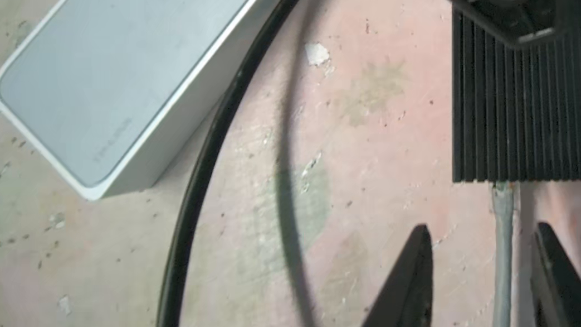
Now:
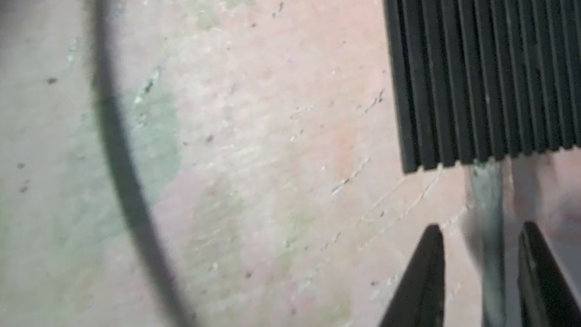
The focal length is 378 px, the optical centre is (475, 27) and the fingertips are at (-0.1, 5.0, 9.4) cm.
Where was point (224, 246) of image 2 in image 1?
[351, 285]
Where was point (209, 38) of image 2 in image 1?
[356, 132]
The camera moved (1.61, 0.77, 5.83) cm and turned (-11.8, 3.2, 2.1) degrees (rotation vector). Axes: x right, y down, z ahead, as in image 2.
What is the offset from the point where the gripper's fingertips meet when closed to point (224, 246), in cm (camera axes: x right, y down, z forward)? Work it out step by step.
In image 1: (351, 285)
Lens distortion: small
Corrected for the turn = (351, 285) rotated by (11.8, -3.2, -2.1) degrees = (349, 191)
Parallax in x = 349 − 224 = 125 px
Pixels from centre = 349 − 475 = -126 px
Depth = (focal length × move right − pixels from centre × move ahead) ÷ parallax = (378 × 1.61 − (-126) × 5.83) ÷ 125 = (608.58 − (-734.58)) ÷ 125 = 1343.16 ÷ 125 = 10.7 cm
Right of the camera ≈ -7.2 cm
Down from the camera ≈ 5.8 cm
Offset = (right, down, depth) − fingertips = (-7.2, 5.8, 10.7) − (-0.1, 5.0, 9.4) = (-7.1, 0.8, 1.3) cm
If I closed now, would that point be between the fingertips? no
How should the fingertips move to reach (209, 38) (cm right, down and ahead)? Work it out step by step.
In image 1: (356, 132)
Lens distortion: small
Corrected for the turn = (356, 132) rotated by (11.8, -3.2, -2.1) degrees = (340, 57)
Parallax in x = 340 − 209 = 131 px
Pixels from centre = 340 − 475 = -135 px
Depth = (focal length × move right − pixels from centre × move ahead) ÷ parallax = (378 × 1.61 − (-135) × 5.83) ÷ 131 = (608.58 − (-787.05)) ÷ 131 = 1395.63 ÷ 131 = 10.7 cm
Right of the camera = (x − centre x) × depth ÷ focal length = (209 − 475) × 10.7 ÷ 378 = -7.5 cm
Down from the camera = (y − centre y) × depth ÷ focal length = (38 − 27) × 10.7 ÷ 378 = 0.3 cm
Offset = (right, down, depth) − fingertips = (-7.5, 0.3, 10.7) − (-0.1, 5.0, 9.4) = (-7.4, -4.7, 1.3) cm
If I closed now, would that point be between the fingertips? no
